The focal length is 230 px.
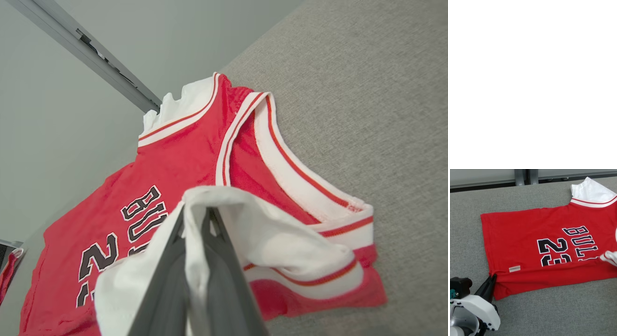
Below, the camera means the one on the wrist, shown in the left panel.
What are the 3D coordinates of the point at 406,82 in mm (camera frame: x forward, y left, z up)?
(168, -123, 58)

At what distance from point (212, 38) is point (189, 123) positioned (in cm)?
41.3

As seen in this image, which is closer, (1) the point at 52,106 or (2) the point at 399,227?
(2) the point at 399,227

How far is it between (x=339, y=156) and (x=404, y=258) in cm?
6.8

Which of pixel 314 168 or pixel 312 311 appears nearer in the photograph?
pixel 312 311

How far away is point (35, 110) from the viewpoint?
0.573 metres

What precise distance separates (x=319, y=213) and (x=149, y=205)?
16.6 cm

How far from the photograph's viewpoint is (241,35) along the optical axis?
1.926ft

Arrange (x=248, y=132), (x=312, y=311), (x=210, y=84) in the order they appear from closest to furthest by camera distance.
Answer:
(x=312, y=311)
(x=248, y=132)
(x=210, y=84)

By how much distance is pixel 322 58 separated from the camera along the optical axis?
226 mm

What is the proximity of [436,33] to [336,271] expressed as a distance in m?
0.188

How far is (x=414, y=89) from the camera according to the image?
0.163 metres

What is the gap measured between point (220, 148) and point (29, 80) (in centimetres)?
60.6

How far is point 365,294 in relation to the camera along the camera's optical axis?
11.7 centimetres

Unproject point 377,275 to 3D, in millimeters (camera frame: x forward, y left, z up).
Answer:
(120, -74, -52)

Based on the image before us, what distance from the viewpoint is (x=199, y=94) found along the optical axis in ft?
0.890

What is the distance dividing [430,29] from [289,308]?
22.0 centimetres

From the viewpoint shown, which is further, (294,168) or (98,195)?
(98,195)

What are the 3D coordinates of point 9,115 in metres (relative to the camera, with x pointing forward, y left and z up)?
(0.561, 0.597, 0.148)

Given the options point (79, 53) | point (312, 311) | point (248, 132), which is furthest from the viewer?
point (79, 53)

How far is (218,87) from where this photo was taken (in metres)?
0.253

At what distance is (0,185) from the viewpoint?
0.719m

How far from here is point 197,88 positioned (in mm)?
280
